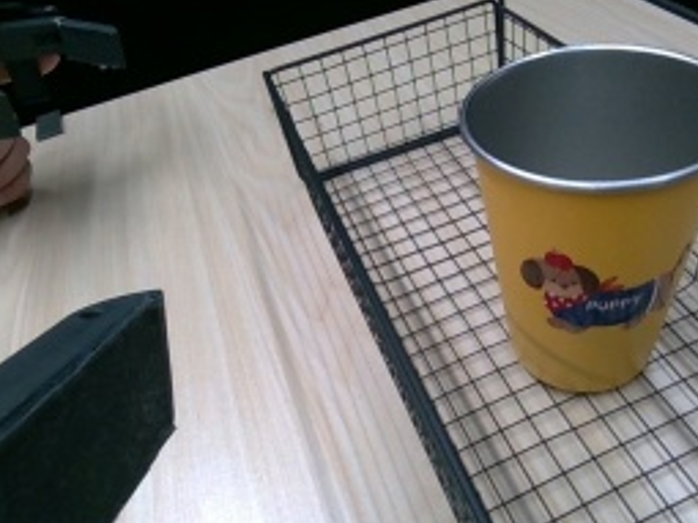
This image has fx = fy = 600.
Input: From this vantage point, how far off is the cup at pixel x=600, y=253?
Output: 0.170 m
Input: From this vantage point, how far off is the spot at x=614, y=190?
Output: 0.149 m
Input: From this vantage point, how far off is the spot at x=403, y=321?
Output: 0.282 m
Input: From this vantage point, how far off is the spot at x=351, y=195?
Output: 0.363 m
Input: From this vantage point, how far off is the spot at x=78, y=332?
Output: 0.079 m
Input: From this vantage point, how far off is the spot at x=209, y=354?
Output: 0.295 m
